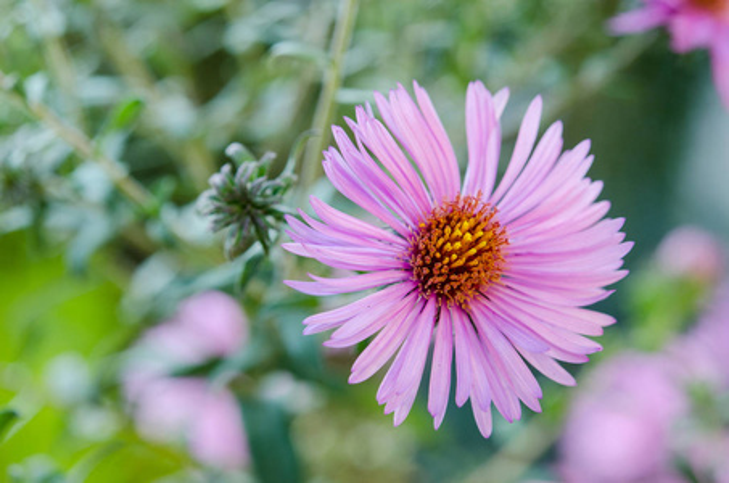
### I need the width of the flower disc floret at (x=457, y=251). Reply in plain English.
1.2 centimetres

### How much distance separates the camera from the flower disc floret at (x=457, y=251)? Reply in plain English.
12.4 centimetres from the camera.

